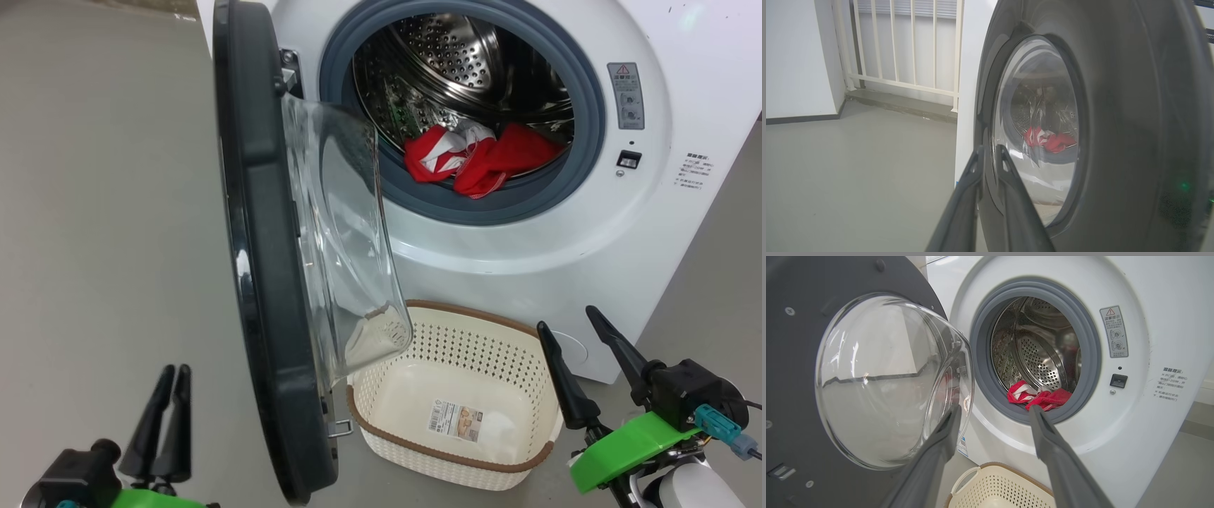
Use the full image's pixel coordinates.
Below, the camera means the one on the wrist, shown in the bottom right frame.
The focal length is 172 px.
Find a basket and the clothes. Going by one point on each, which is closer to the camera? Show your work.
Basket: at (1004, 491), depth ~ 58.9 cm
Clothes: at (1042, 397), depth ~ 48.9 cm
Depths: 48.9 < 58.9
Closer to the camera: clothes
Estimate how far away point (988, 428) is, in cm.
56.8
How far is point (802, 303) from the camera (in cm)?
16.3
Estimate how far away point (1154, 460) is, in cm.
28.5
